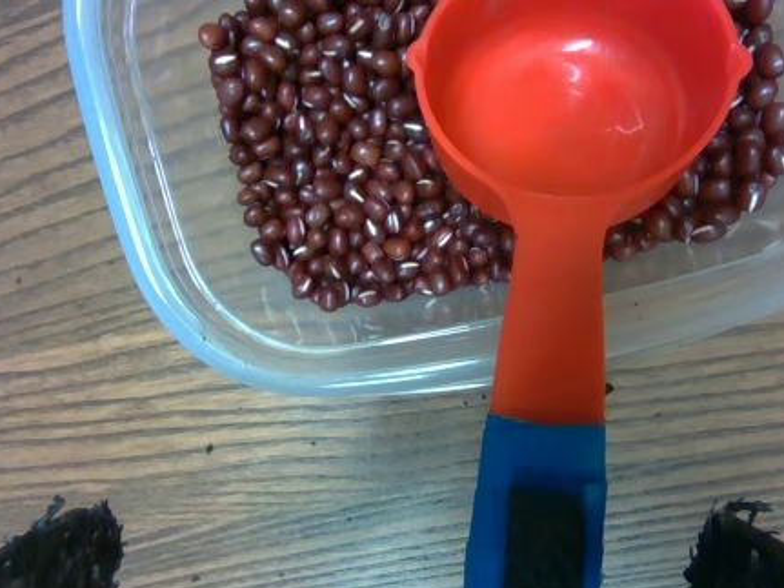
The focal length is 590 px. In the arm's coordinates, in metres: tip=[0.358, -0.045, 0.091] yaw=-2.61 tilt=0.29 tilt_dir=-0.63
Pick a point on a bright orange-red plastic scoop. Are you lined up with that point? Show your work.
Bright orange-red plastic scoop: at (575, 90)
Going straight down, the gripper lands at: (449, 385)
Offset right in the image ≈ 0.031 m
Offset up in the image ≈ 0.082 m
Image right, in the arm's axes = (cos(yaw), sin(yaw)) = (cos(-2.61), sin(-2.61)) = (-0.862, -0.507)
Image up, in the arm's axes = (-sin(yaw), cos(yaw)) = (0.507, -0.862)
Move = offset right × image right + offset up × image up = 0.031 × (-0.862, -0.507) + 0.082 × (0.507, -0.862) = (0.015, -0.086) m
New position = tip + move = (0.358, -0.045) + (0.015, -0.086) = (0.373, -0.131) m
Distance to move = √(0.015² + (-0.086)²) = 0.087 m
Lined up (within 0.02 m)? 0.087 ≥ 0.02, so no
